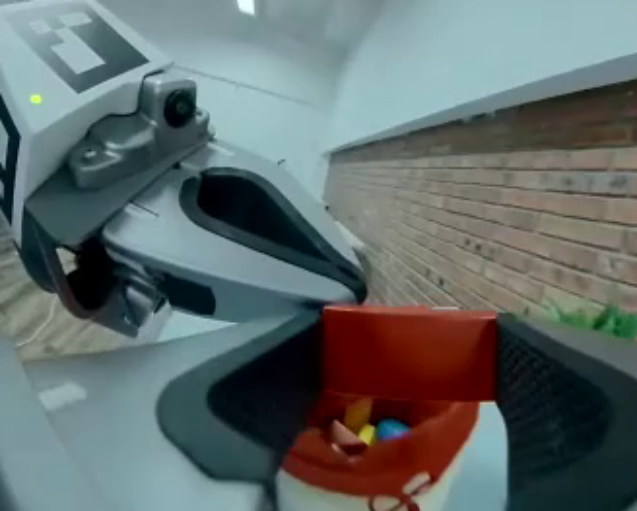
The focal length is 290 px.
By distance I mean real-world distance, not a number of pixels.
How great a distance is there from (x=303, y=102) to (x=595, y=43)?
3.898 m

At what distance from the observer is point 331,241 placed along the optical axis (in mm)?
134

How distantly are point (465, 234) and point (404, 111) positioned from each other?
2.415 ft

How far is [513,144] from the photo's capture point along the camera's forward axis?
2.325 ft

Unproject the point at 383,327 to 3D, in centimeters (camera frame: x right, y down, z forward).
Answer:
(2.2, 2.6, 10.7)

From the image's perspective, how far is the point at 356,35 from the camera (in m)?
3.047

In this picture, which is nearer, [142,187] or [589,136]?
[142,187]

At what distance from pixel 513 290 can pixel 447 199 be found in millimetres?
499

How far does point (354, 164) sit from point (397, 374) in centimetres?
281.3

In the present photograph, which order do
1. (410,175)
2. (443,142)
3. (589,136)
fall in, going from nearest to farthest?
1. (589,136)
2. (443,142)
3. (410,175)

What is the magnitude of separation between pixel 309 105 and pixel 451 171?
128.93 inches

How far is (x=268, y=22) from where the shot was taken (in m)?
3.339

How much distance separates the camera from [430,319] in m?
0.102

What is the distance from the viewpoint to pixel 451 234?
103.4cm

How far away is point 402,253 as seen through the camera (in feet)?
4.733

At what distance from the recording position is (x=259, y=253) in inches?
4.71

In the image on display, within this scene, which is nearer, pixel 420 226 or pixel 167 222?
pixel 167 222

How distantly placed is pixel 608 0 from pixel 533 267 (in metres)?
0.666

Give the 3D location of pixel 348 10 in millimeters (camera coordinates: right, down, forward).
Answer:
(171, -2750, 2650)

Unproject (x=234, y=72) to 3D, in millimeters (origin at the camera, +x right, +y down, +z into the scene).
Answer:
(-1241, -2283, 3490)

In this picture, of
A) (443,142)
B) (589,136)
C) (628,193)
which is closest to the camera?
(628,193)

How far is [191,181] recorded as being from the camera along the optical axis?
0.129 m

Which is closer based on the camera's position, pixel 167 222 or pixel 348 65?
pixel 167 222
